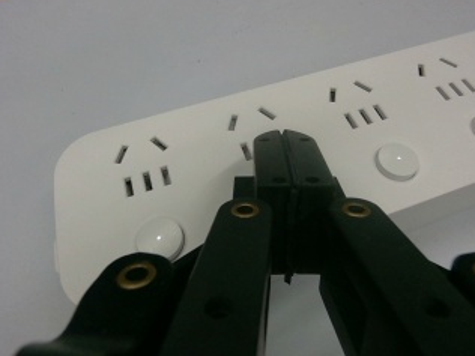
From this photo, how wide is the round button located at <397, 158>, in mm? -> 15
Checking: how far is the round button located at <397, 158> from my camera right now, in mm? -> 114
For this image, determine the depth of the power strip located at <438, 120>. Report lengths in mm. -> 125
